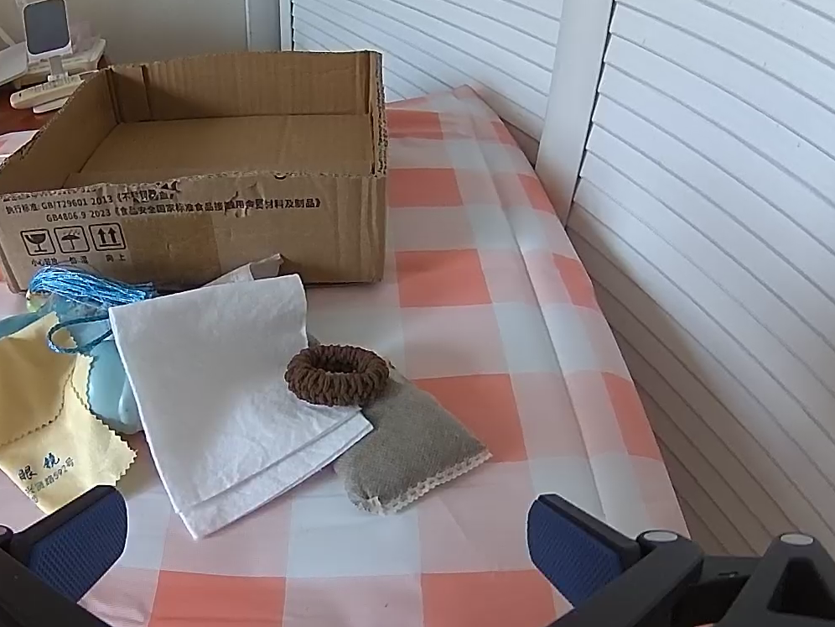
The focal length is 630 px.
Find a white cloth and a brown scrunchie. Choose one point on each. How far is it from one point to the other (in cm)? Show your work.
White cloth: pixel (231, 440), depth ≈ 28.3 cm
Brown scrunchie: pixel (334, 375), depth ≈ 28.7 cm
Gap across the image ≈ 5.5 cm
Depth gap = 28.7 - 28.3 = 0.4 cm
Total distance = √(gap across the image² + depth gap²) = √(5.5² + 0.4²) = 5.5 cm
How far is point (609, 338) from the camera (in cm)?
34.8
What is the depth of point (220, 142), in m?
0.504
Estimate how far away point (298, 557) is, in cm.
25.4
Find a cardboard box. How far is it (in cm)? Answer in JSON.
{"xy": [241, 144], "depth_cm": 49.6}
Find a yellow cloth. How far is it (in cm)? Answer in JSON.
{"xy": [7, 398], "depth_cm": 28.5}
